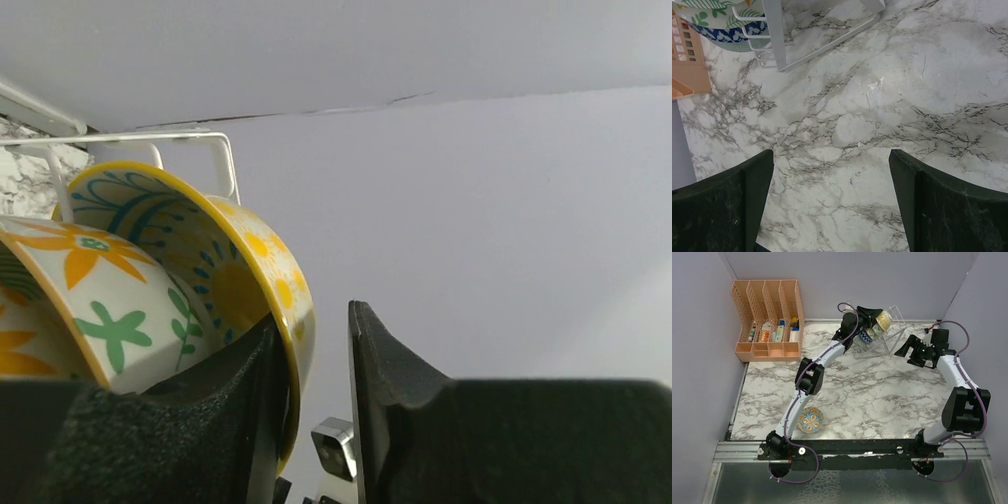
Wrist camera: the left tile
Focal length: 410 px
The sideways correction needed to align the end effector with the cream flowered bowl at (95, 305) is 4.7 centimeters to the left.
